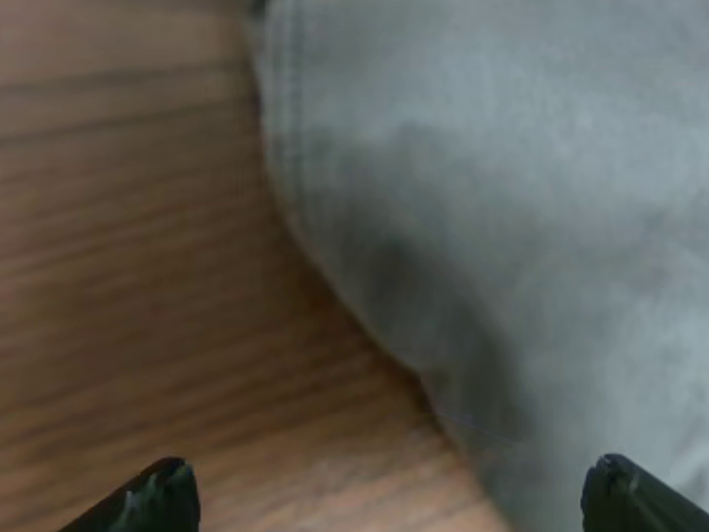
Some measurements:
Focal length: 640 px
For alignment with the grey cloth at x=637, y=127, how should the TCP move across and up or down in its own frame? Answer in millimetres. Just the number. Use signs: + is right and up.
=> 72, 27
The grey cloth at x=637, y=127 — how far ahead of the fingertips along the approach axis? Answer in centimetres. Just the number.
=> 11.4
